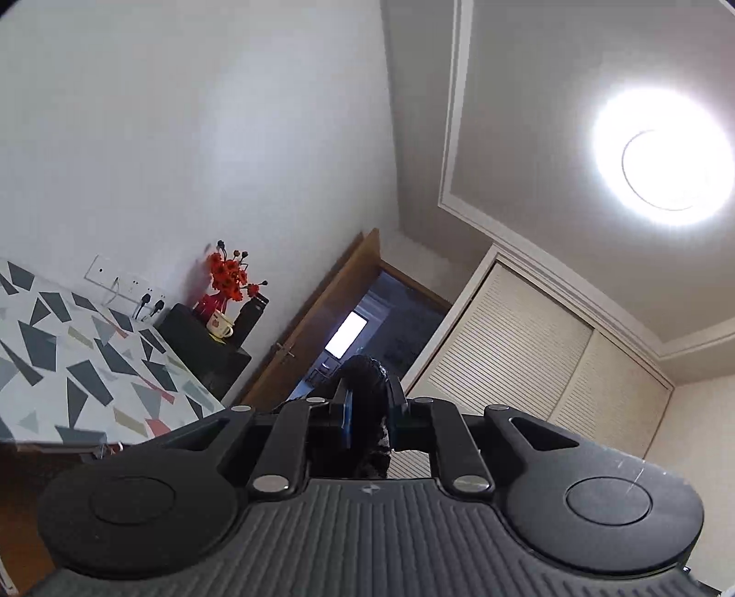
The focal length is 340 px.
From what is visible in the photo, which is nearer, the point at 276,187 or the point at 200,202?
the point at 200,202

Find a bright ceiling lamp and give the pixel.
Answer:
(662, 156)

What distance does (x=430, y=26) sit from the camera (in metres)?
1.164

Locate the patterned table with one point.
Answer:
(69, 358)

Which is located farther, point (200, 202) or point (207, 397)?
point (200, 202)

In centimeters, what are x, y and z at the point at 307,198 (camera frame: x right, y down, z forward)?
(-32.7, -53.5, 171.6)

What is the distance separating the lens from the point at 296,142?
1380 millimetres

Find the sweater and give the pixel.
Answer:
(368, 374)

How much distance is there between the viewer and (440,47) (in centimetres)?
125.5

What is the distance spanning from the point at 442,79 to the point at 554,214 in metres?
1.053

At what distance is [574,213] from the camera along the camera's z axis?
171.9 cm

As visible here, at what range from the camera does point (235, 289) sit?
4.559 feet

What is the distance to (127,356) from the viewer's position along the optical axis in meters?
0.726

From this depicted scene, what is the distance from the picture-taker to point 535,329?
2.221m

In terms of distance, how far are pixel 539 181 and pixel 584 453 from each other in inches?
79.61

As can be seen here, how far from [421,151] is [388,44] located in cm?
76.9

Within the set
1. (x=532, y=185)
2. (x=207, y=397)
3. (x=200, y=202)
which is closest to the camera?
(x=207, y=397)

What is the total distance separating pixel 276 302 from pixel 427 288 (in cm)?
138.5

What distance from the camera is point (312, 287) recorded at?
7.798 feet

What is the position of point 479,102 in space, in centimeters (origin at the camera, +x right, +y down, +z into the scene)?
(56.6, -103.0, 150.1)
